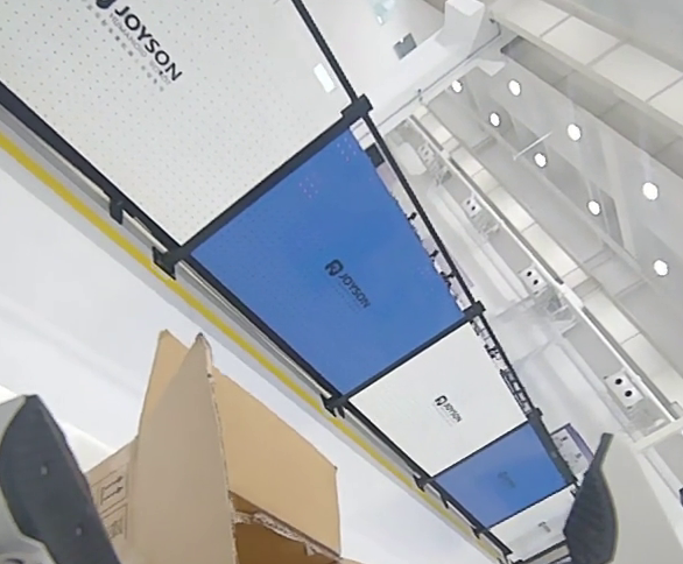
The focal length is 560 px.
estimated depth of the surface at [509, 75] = 26.1 ft
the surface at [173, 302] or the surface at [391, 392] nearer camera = The surface at [173, 302]
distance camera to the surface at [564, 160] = 25.1 ft
